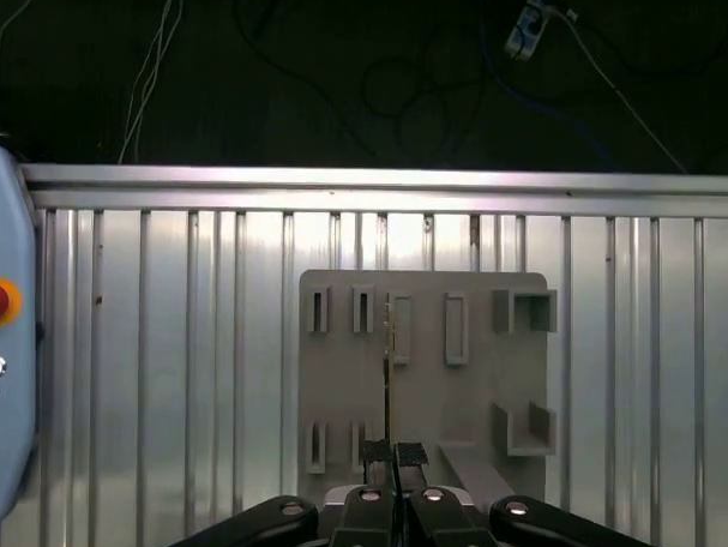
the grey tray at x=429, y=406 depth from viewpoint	39 centimetres
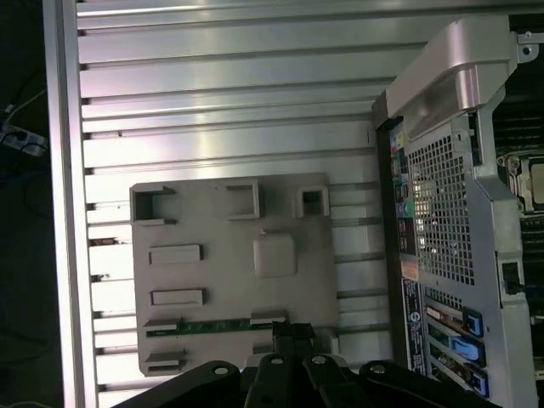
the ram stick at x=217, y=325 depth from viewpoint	35 centimetres
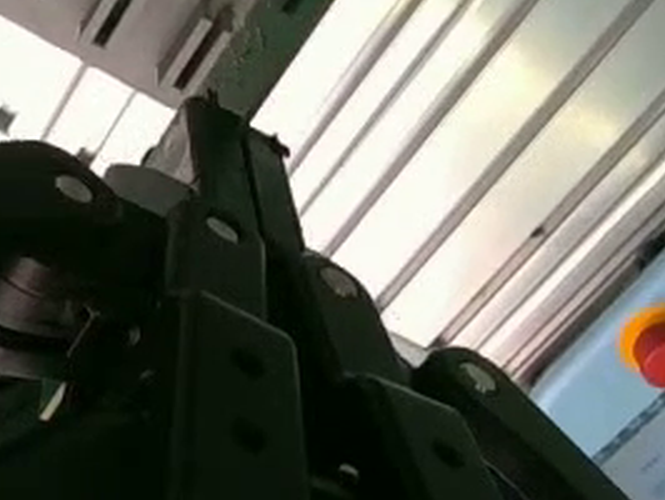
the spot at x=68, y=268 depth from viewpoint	11 centimetres
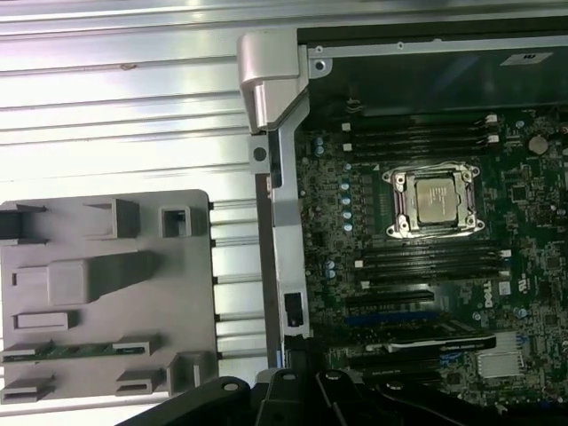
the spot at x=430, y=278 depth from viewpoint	36 centimetres
